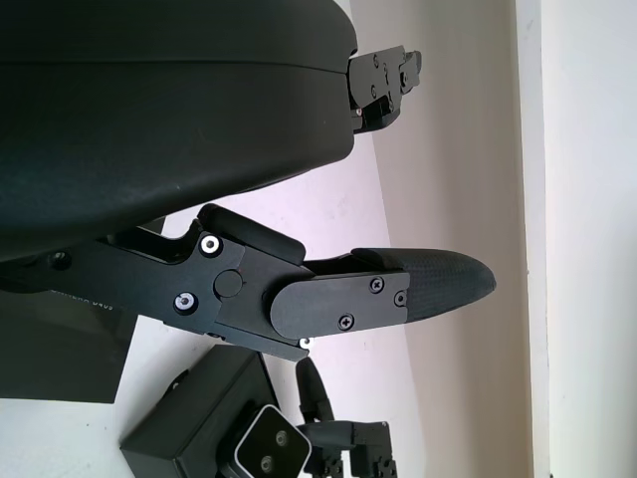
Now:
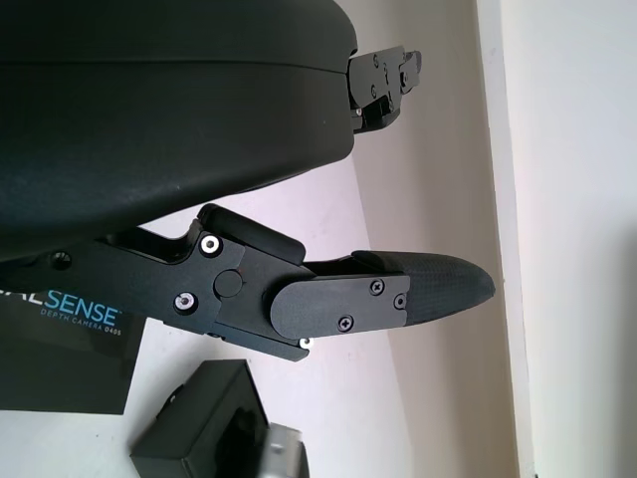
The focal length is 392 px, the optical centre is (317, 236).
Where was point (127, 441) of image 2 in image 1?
[121, 432]
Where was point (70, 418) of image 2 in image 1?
[55, 405]
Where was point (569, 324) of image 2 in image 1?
[596, 321]
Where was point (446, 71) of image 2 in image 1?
[476, 44]
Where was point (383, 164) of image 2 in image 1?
[404, 146]
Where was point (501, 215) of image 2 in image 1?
[529, 203]
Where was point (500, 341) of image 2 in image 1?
[520, 336]
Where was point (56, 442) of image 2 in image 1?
[38, 431]
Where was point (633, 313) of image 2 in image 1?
out of view
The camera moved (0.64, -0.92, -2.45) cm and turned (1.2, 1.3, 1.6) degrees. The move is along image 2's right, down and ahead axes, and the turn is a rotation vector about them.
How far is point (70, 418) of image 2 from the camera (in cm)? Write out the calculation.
Match in image 1: (55, 405)
Lens distortion: small
Corrected for the turn = (55, 405) rotated by (-1.2, -1.3, -1.6) degrees = (44, 425)
Disparity in x = 44 − 70 = -26 px
Pixels from centre = 44 − 317 = -273 px
Depth = (focal length × move right − pixels from centre × move ahead) / disparity = (392 × 0.64 − (-273) × (-2.45)) / (-26) = (250.88 − 668.85) / (-26) = -417.97 / (-26) = 16.1 cm
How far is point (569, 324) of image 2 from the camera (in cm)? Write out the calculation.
Match in image 1: (596, 321)
Lens distortion: small
Corrected for the turn = (596, 321) rotated by (-1.2, -1.3, -1.6) degrees = (586, 321)
Disparity in x = 586 − 569 = 17 px
Pixels from centre = 586 − 317 = 269 px
Depth = (focal length × move right − pixels from centre × move ahead) / disparity = (392 × 0.64 − 269 × (-2.45)) / 17 = (250.88 − (-659.05)) / 17 = 909.93 / 17 = 53.5 cm
